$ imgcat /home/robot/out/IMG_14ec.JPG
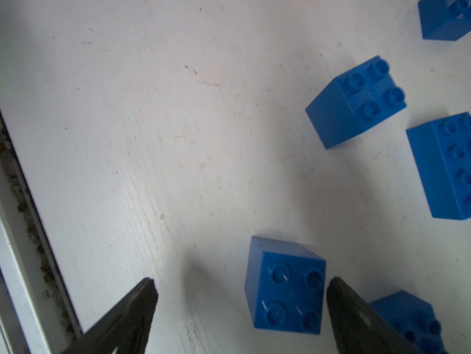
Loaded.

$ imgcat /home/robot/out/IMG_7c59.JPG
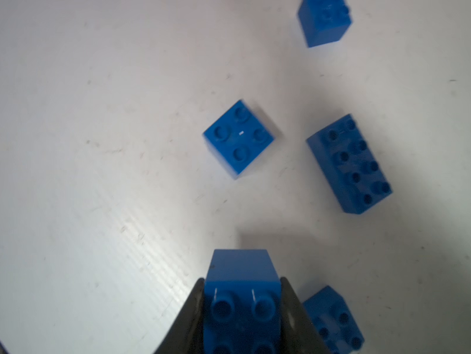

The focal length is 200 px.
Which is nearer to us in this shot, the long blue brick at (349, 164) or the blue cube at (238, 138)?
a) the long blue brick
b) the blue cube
b) the blue cube
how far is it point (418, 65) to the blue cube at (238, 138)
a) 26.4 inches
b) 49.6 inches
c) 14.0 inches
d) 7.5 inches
d) 7.5 inches
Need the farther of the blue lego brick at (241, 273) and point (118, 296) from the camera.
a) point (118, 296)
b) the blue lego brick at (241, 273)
a) point (118, 296)
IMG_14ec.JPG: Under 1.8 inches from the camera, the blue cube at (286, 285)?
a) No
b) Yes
a) No
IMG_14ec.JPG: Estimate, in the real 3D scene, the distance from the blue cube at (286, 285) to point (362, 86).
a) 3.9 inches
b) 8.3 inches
a) 3.9 inches
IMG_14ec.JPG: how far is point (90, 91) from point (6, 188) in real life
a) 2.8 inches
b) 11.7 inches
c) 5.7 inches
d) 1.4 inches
a) 2.8 inches
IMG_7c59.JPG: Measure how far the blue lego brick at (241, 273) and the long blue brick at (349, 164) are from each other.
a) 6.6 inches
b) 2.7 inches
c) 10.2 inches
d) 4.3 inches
d) 4.3 inches
